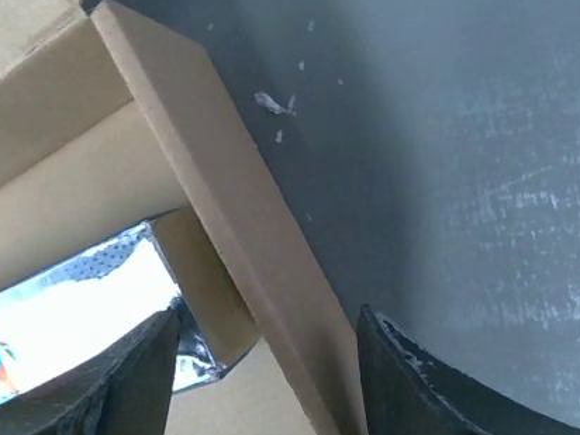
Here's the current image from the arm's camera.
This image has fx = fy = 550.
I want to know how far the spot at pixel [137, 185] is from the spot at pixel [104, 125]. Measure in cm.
approximately 2.3 cm
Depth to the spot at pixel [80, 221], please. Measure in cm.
approximately 19.5 cm
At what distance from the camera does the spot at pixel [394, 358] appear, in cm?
approximately 10.8 cm
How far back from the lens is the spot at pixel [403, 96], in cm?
approximately 16.8 cm
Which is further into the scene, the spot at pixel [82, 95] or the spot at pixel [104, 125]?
the spot at pixel [104, 125]
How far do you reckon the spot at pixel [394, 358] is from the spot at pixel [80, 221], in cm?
approximately 13.1 cm
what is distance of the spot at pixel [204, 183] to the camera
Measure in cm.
approximately 12.0 cm
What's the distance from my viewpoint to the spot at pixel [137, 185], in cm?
approximately 18.9 cm
